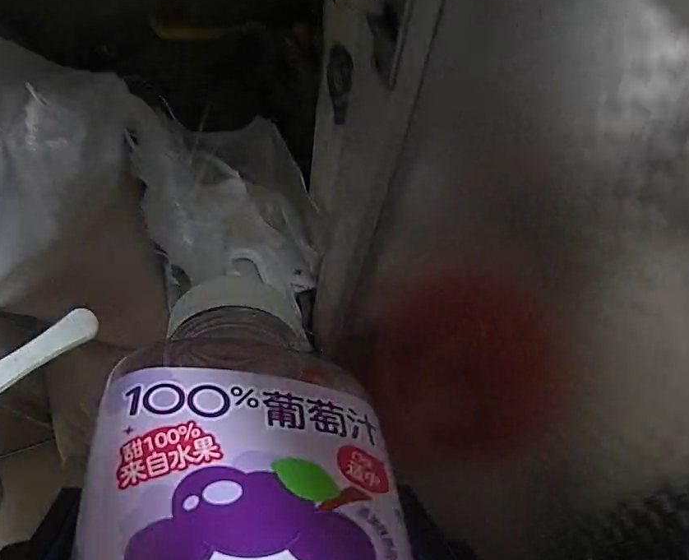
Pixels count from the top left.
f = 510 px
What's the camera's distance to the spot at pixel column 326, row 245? I'd say 41.3 cm.
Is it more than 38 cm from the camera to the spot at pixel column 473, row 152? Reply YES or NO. NO
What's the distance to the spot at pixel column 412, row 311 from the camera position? The spot at pixel column 412, row 311 sits about 30.3 cm away.
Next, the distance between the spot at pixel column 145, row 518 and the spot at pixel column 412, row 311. Around 25.0 cm, point to point.
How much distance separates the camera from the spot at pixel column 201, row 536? Roughly 6.2 cm from the viewpoint.
